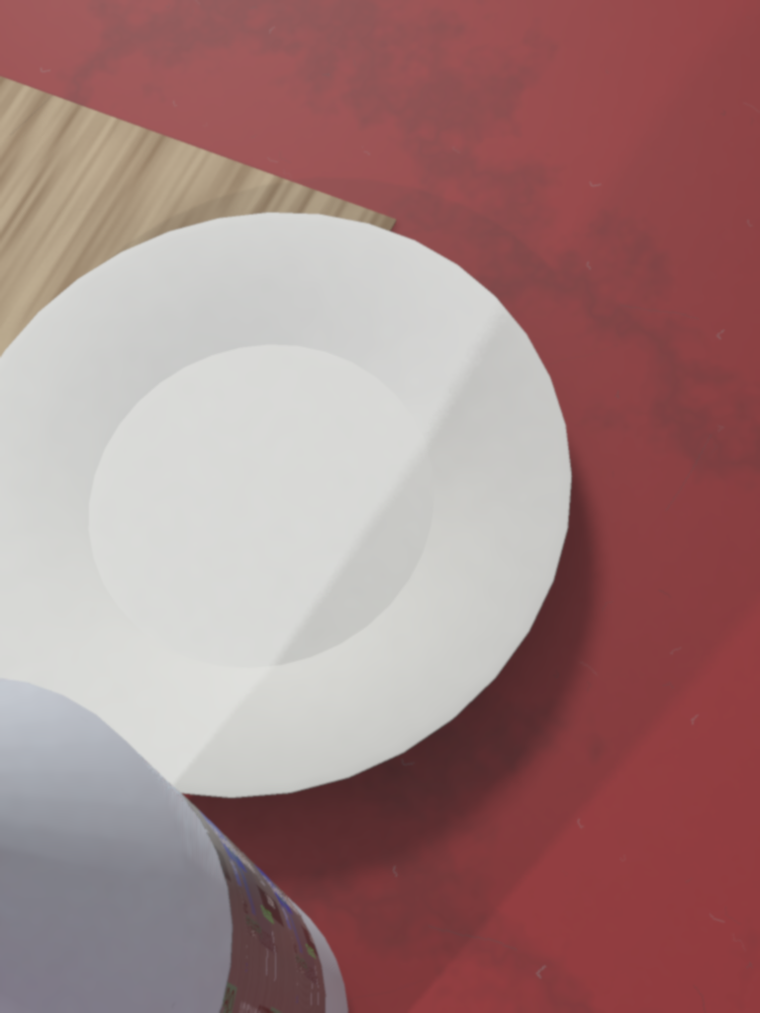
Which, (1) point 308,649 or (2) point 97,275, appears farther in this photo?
(2) point 97,275

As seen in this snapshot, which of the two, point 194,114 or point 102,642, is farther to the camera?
point 194,114

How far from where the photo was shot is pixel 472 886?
420mm

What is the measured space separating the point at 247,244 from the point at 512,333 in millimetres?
88

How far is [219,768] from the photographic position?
0.424 m

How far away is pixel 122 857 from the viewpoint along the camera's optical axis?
23.1 cm

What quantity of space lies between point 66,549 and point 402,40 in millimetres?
205

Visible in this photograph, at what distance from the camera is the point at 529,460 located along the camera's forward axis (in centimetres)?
44.9

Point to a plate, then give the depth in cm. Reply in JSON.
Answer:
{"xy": [274, 498], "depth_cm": 46.5}

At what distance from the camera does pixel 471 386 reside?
46.3 cm

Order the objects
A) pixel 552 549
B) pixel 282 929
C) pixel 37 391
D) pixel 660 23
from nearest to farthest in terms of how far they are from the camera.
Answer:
pixel 282 929 < pixel 552 549 < pixel 37 391 < pixel 660 23

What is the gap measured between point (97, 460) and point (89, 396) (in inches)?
0.79

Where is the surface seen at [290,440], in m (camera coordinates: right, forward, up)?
(-0.026, 0.471, 0.019)

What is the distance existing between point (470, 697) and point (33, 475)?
14.7cm

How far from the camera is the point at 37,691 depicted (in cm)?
25.2

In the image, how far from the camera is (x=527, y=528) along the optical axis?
44.1 cm

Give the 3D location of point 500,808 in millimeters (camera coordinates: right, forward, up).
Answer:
(32, 427, -81)

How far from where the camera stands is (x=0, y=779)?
0.709ft
